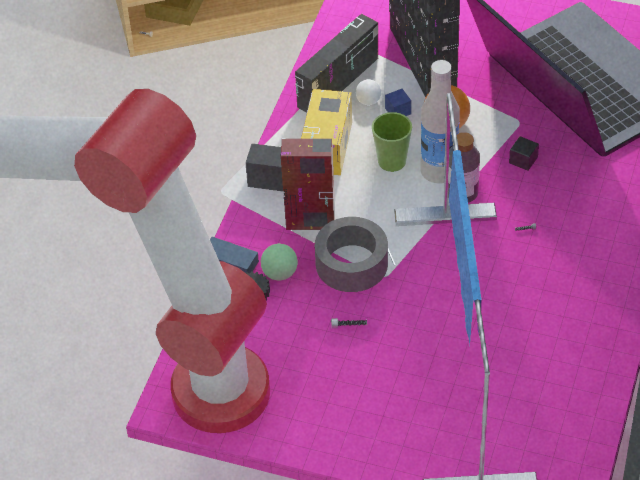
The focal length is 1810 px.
> Please tell me the depth of the spot at 318,165 as seen from the camera.
A) 4ft
B) 9ft
B)
> What depth does the camera see the block located at 523,153 at?
A) 5ft
B) 10ft
B)
> What's the z-distance of the ball located at 368,92 from the camera?
A) 1ft
B) 10ft
C) 5ft
D) 2ft
B)
> What's the distance from my viewpoint to the box located at 330,122?
A) 14ft
B) 10ft
B)
> Depth to the spot at 528,307, please.
A) 4ft
B) 39ft
C) 9ft
D) 19ft
C)
> What's the range from the camera to the spot at 539,170?
A) 30ft
B) 5ft
C) 10ft
D) 17ft
C)
